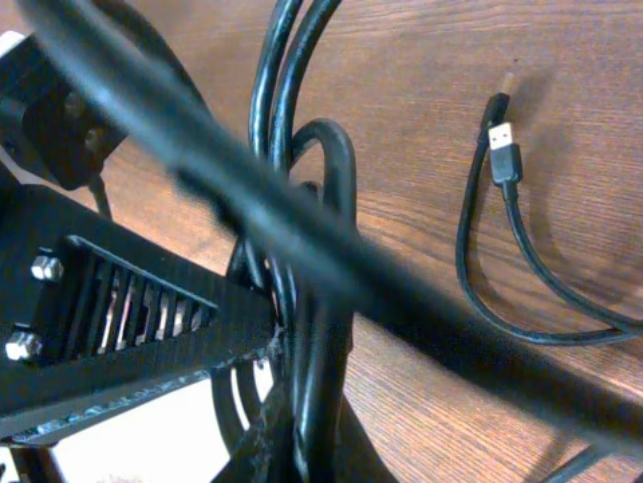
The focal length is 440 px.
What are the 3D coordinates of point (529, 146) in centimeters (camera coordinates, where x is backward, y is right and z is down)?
(-24.4, 11.6, -5.3)

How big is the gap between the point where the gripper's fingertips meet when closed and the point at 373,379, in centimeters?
16.8

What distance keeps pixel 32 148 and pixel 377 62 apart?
268 millimetres

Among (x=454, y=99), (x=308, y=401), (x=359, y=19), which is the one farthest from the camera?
(x=359, y=19)

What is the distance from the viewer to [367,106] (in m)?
0.331

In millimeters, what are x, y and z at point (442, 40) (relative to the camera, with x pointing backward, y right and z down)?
(-308, 86, -142)

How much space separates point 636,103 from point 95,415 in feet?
0.886

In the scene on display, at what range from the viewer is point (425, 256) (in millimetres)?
260

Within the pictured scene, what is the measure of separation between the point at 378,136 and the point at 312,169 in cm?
6.1

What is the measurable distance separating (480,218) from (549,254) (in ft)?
0.140

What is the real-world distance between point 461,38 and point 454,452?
26.0 centimetres

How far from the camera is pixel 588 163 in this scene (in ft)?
0.731

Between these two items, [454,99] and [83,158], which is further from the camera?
[454,99]

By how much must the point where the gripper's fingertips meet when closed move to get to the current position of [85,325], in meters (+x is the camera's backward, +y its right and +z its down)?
(-0.023, -0.063, -0.012)

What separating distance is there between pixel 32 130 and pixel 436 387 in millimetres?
212

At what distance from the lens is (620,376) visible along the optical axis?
0.185 m

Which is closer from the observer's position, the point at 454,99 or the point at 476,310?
the point at 476,310

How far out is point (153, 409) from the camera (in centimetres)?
36.2

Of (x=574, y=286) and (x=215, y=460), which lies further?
(x=215, y=460)

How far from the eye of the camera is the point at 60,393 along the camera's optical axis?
0.101 metres

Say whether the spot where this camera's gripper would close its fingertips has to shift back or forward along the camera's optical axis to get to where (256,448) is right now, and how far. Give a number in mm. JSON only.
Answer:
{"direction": "back", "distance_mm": 32}

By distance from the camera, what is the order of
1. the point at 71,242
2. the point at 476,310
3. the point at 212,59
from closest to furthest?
the point at 71,242 < the point at 476,310 < the point at 212,59

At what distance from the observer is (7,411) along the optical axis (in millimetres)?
96

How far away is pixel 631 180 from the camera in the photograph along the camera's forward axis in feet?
0.682

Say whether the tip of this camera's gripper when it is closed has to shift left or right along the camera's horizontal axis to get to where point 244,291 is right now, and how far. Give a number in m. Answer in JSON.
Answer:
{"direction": "left", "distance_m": 0.021}

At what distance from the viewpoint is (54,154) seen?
149 millimetres

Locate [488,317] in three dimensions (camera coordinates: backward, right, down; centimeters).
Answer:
(-22.5, 8.6, 3.9)
